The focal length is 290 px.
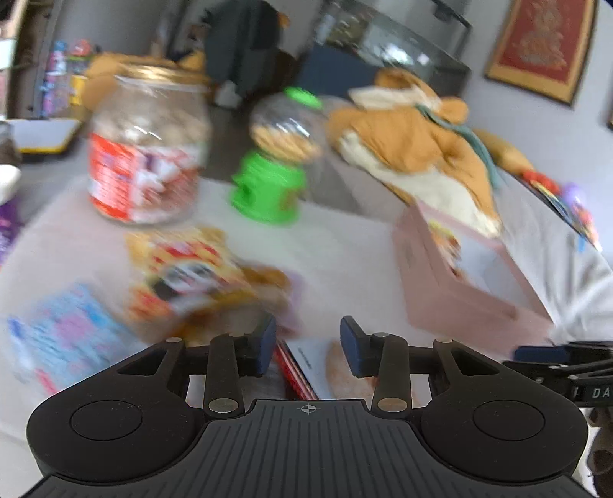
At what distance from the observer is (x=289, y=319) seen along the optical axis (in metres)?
0.215

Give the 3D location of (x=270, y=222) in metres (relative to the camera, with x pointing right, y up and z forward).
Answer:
(-0.040, 0.034, 0.313)

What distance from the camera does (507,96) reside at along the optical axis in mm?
1123

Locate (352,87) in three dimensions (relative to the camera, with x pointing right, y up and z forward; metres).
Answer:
(0.235, 0.864, 1.307)

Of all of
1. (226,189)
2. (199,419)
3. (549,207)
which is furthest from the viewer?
(549,207)

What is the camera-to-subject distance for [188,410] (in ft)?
0.181

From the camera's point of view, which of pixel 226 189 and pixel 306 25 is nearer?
pixel 226 189

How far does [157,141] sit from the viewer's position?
0.632ft

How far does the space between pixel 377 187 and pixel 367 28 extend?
1.097 metres

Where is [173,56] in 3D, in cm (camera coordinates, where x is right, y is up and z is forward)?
(-66.3, 97.0, 105.6)

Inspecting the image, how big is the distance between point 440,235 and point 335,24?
1438 mm

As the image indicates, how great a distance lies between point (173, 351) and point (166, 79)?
8.17 inches

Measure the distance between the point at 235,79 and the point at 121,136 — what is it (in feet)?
3.678

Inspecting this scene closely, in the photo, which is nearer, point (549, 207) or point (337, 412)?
point (337, 412)

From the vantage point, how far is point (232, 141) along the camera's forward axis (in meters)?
2.190

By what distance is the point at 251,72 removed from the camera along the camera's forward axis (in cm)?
107.5

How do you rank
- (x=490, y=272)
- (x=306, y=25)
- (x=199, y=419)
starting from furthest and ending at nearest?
(x=306, y=25)
(x=490, y=272)
(x=199, y=419)

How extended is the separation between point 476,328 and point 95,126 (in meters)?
0.405

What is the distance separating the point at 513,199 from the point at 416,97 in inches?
22.87

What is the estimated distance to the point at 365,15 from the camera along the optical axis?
114.3 cm

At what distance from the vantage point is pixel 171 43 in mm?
3398

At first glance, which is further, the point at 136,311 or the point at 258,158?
the point at 258,158

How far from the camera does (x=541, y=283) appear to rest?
72.7 cm
